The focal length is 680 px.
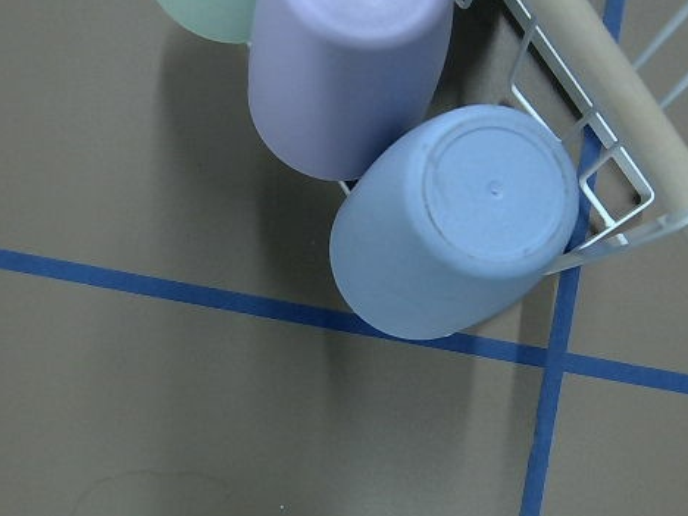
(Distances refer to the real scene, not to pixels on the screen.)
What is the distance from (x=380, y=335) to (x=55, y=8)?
241 mm

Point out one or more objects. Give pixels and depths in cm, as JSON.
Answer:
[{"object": "cup rack", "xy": [594, 208], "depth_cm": 35.0}]

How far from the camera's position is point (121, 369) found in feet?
1.141

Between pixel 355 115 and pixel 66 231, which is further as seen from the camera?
pixel 66 231

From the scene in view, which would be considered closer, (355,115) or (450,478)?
(355,115)

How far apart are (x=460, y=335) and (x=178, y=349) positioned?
0.144m

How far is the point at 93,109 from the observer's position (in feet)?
1.180

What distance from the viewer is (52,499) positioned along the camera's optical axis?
344 millimetres

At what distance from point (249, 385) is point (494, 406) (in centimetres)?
12.6

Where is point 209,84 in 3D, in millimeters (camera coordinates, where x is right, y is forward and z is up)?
(-70, 360, 90)

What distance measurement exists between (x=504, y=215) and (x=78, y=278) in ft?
0.787

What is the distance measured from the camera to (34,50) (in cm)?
36.3

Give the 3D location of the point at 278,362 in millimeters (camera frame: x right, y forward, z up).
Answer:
(-33, 346, -53)

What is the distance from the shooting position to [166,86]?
0.360 meters

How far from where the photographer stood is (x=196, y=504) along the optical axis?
1.125 ft

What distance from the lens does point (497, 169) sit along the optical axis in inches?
7.88

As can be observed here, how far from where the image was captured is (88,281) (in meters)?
0.352
